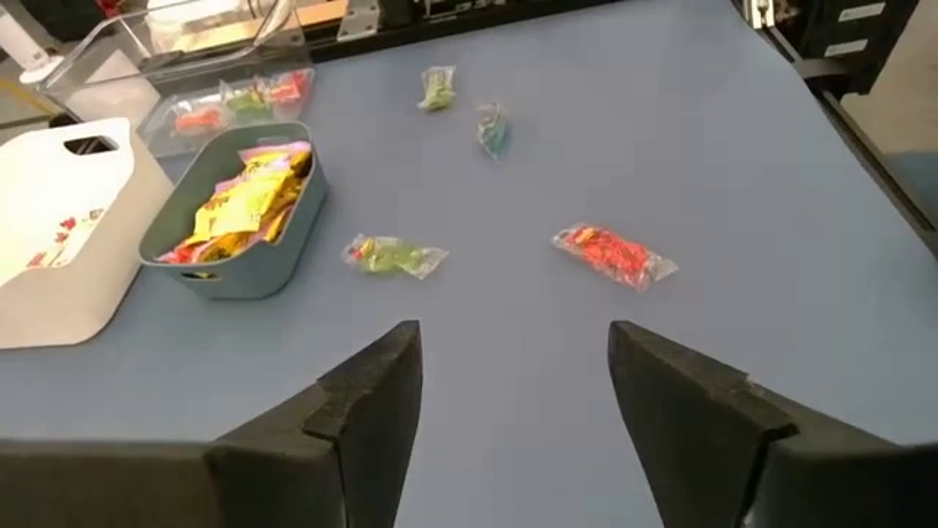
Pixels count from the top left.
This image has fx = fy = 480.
Q: Someone directly in front of the camera, looking back at it, wants to face the teal container located at (249, 276). Should they turn left or right?
A: right
Q: In a right-to-left scan of the image, is the teal container located at (249, 276) met after or before the midpoint?
A: after
Q: Pushed sideways the short way to the frame's border, which border does the candy located at (620, 257) hit, left or right?
A: right
